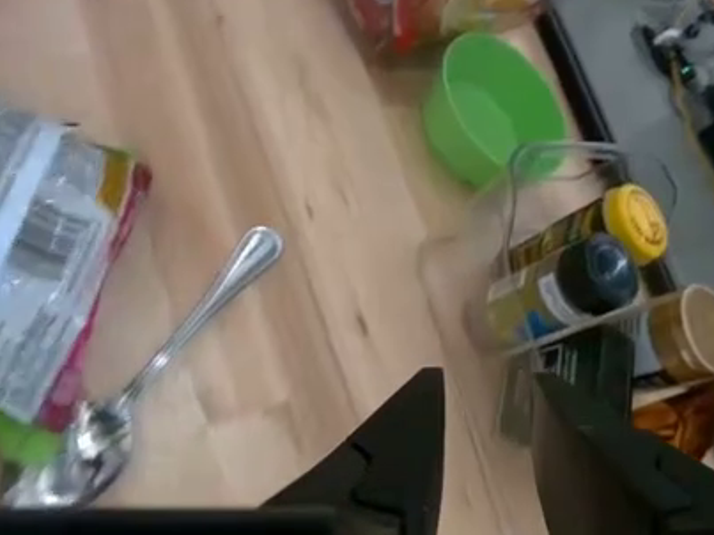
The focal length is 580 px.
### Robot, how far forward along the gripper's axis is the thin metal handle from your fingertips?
212 millimeters.

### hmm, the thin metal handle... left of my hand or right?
From what I can see, left.

